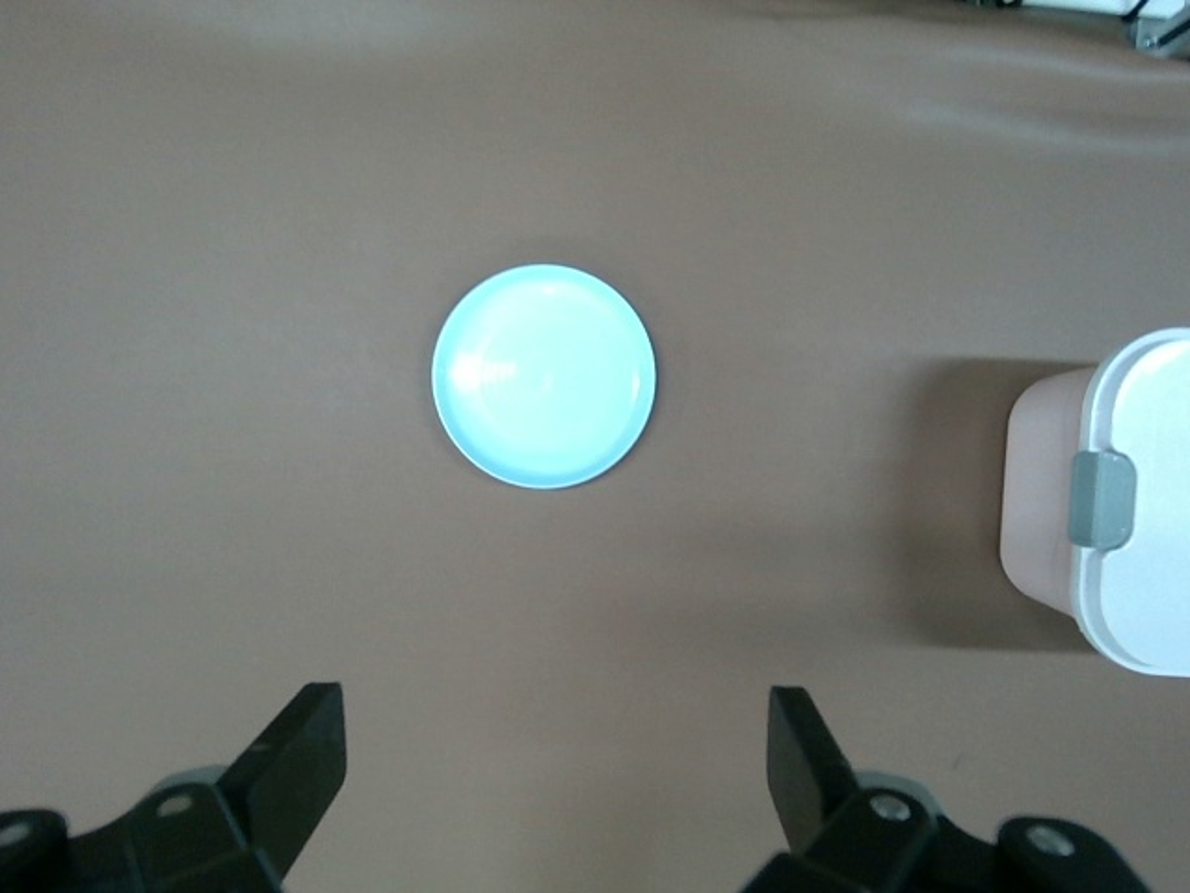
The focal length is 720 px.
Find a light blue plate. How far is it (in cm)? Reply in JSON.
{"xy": [543, 354], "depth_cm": 60.9}
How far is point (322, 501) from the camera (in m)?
0.616
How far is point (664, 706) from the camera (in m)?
0.633
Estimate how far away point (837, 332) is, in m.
0.627
